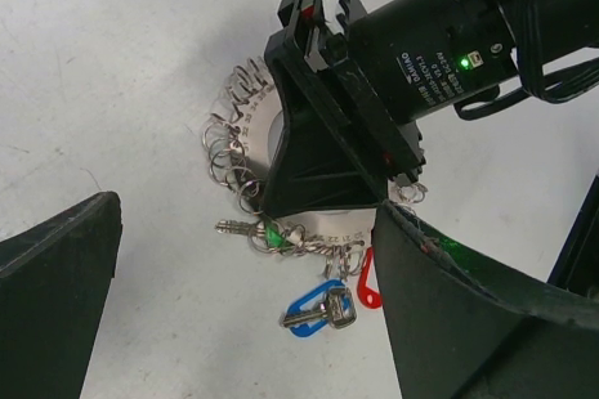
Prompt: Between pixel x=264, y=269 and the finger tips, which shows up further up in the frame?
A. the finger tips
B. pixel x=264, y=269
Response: A.

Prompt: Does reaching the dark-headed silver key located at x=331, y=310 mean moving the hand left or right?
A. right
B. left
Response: A.

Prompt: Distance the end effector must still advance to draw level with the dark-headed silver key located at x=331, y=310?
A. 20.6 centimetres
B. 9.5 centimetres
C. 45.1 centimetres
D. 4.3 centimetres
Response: D.

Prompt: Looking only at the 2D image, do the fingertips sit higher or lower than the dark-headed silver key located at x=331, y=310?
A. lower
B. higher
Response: B.

